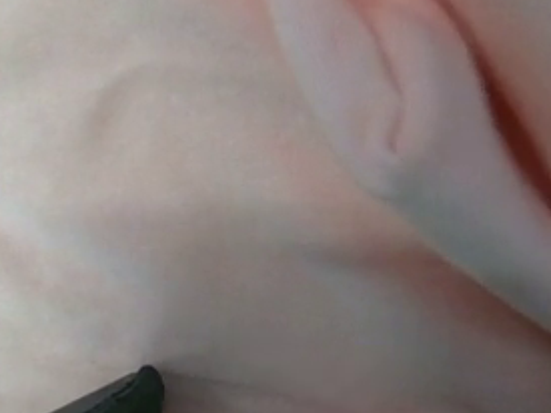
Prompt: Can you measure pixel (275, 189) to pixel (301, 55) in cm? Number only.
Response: 2.6

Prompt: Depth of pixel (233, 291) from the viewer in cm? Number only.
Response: 14.2

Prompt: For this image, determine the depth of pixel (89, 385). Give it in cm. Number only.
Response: 14.9

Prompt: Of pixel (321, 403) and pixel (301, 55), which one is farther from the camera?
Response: pixel (321, 403)

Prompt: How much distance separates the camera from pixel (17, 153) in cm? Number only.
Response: 14.5

